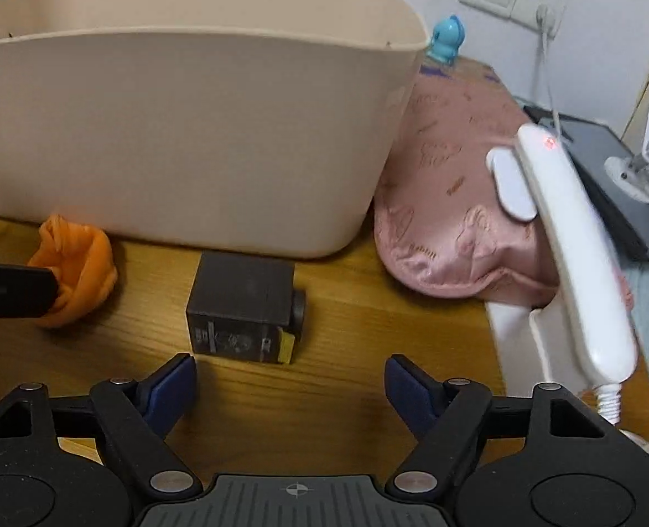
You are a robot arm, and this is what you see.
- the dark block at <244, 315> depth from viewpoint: 15.2 centimeters
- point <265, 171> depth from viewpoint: 16.2 centimeters
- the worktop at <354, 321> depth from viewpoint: 19.7 centimeters
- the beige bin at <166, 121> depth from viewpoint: 14.1 centimeters
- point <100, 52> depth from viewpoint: 11.5 centimeters
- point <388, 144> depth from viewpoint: 17.0 centimeters
